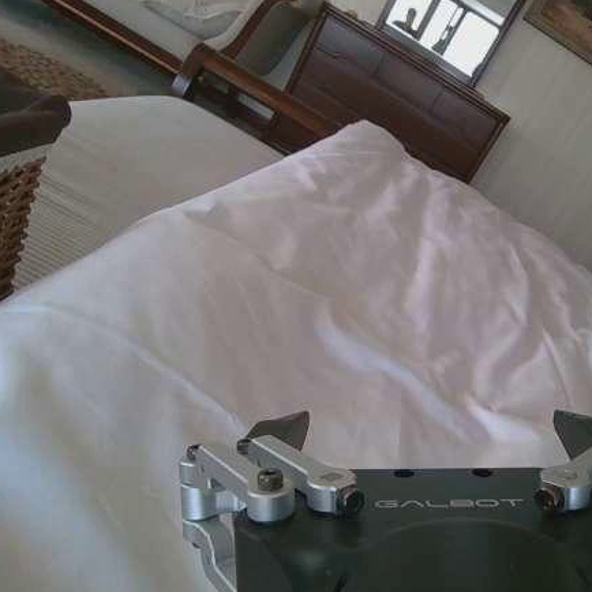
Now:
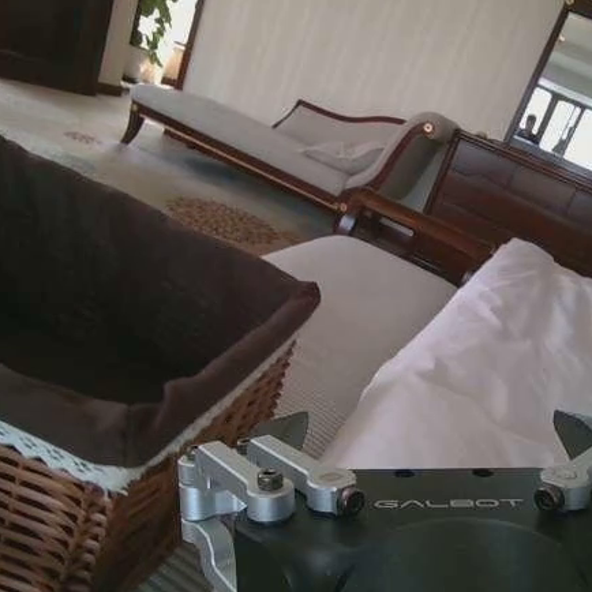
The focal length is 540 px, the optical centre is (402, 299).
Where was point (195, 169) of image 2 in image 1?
[1, 4]
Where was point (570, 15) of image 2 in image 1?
out of view
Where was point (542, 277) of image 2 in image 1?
[383, 159]
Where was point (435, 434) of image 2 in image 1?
[180, 265]
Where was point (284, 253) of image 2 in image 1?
[93, 103]
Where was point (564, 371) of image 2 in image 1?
[375, 240]
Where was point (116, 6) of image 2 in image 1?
out of view
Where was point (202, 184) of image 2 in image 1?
[9, 23]
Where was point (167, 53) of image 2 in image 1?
out of view
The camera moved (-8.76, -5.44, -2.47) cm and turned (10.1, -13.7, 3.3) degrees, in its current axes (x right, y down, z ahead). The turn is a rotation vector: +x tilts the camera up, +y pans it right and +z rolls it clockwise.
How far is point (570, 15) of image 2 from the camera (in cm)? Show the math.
Match in image 1: out of view, so can't triangulate
Estimated depth: about 314.4 cm
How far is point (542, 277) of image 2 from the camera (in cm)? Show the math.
Match in image 1: (383, 159)
Lens distortion: small
Corrected for the turn = (383, 159) rotated by (-10.1, 13.7, -3.3) degrees = (507, 253)
Shift in x = 507 - 542 = -35 px
Pixels from centre = 507 - 402 = 105 px
Depth = (focal length * move right - pixels from centre * move ahead) / shift = (540 * (-8.76) - 105 * (-2.47)) / (-35) = (-4730.4 - (-259.35)) / (-35) = -4471.05 / (-35) = 127.7 cm
